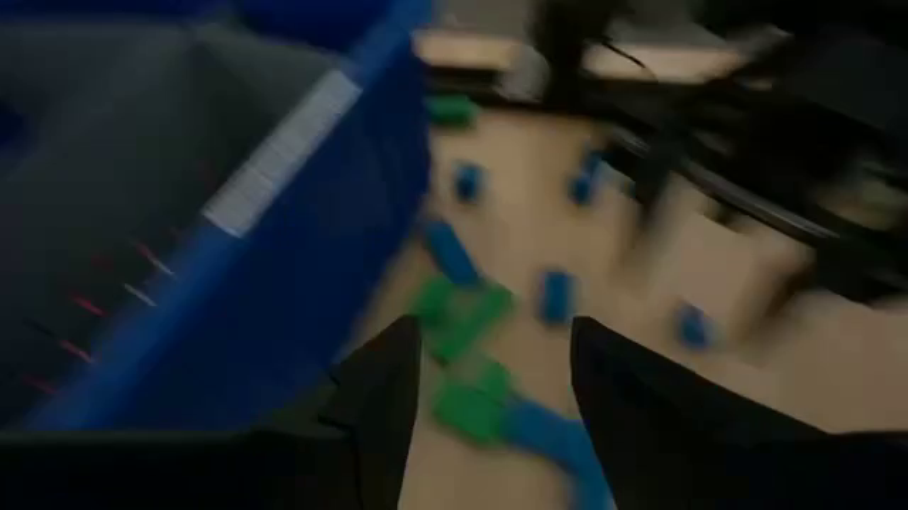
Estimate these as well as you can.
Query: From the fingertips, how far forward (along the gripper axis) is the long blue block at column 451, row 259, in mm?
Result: about 331 millimeters
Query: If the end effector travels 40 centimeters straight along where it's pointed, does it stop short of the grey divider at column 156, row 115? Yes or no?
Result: no
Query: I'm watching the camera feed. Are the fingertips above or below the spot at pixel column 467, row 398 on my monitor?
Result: above
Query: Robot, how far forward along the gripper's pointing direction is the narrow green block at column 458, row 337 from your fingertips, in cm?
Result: about 26.6 centimeters
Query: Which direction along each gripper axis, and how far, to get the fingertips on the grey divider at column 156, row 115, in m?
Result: 0.246 meters left / 0.040 meters up / 0.274 meters forward
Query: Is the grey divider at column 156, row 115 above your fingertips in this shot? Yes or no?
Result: yes
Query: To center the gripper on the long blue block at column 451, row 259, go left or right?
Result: left
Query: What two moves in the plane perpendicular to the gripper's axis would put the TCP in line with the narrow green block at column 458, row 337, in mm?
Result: 10 millimeters left / 151 millimeters down
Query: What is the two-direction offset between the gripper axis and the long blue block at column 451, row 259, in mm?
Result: 17 millimeters left / 100 millimeters down
